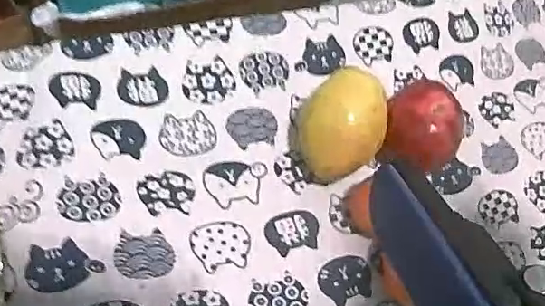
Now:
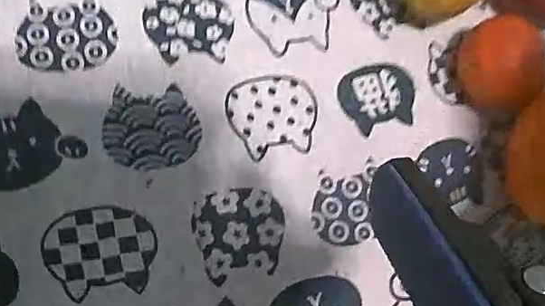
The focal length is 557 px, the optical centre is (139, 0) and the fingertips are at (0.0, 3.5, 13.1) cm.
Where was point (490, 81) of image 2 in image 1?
[374, 217]
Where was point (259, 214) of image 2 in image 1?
[213, 305]
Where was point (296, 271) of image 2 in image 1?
out of view
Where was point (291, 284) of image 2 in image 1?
out of view
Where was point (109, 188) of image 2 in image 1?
[119, 290]
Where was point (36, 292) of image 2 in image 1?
out of view
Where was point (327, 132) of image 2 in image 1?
[257, 255]
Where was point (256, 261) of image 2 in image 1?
out of view
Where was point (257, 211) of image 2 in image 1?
[211, 304]
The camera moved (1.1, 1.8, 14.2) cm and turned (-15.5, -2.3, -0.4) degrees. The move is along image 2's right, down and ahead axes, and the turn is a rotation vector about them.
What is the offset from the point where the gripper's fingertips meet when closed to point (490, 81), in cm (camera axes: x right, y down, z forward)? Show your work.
Same point in image 1: (374, 217)
Lens distortion: too large to triangulate
Estimated depth ≈ 20.8 cm
Right of the camera ≈ 15.5 cm
Down from the camera ≈ 3.6 cm
Offset = (right, down, depth) - fingertips = (15.5, 3.6, 20.8) - (0.0, 3.5, 13.1) = (15.5, 0.1, 7.7) cm
Between the fingers? no
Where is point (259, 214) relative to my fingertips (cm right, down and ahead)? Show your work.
Same point in image 1: (213, 305)
Lens distortion: too large to triangulate
Estimated depth ≈ 20.3 cm
Right of the camera ≈ 4.7 cm
Down from the camera ≈ 8.3 cm
Offset = (right, down, depth) - fingertips = (4.7, 8.3, 20.3) - (0.0, 3.5, 13.1) = (4.7, 4.8, 7.2) cm
Between the fingers? no
